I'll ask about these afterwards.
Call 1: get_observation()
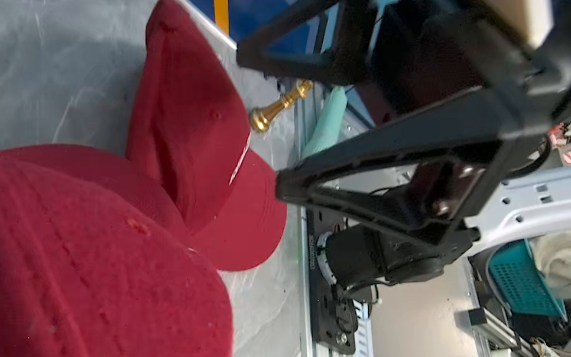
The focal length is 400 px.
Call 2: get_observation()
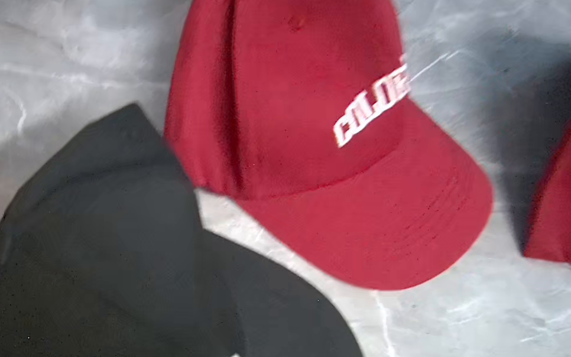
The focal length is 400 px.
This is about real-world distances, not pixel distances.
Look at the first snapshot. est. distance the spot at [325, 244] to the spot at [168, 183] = 261 mm.
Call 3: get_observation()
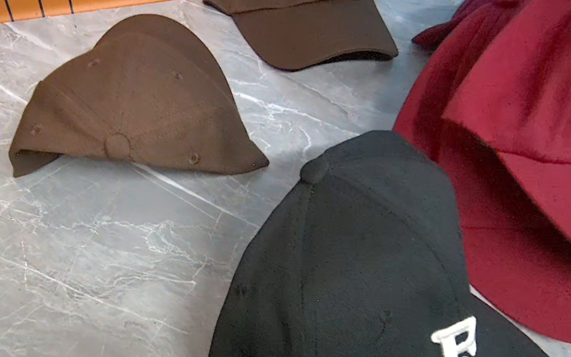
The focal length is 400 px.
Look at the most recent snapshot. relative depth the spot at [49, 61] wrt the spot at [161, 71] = 125 mm.
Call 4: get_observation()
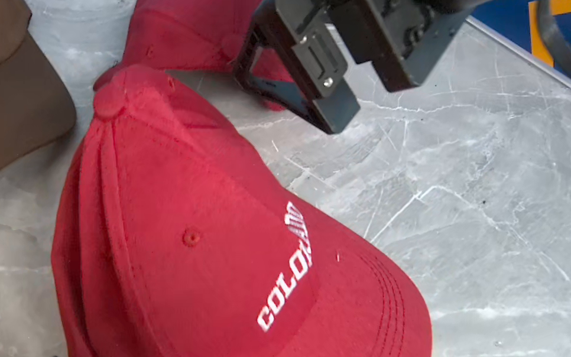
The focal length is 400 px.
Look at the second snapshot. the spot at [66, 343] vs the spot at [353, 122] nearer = The spot at [66, 343].
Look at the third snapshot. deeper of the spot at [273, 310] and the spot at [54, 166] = The spot at [54, 166].
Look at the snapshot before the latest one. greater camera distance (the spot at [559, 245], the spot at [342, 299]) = The spot at [559, 245].
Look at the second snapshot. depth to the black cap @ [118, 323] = 126 mm.
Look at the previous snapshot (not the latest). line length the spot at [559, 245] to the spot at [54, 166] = 373 mm.
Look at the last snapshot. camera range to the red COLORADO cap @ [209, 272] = 181 mm.
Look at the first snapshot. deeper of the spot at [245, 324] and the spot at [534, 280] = The spot at [534, 280].
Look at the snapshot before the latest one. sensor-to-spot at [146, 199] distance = 311 mm.
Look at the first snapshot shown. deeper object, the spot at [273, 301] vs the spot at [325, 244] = The spot at [325, 244].
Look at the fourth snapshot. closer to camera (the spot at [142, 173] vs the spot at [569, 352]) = The spot at [142, 173].
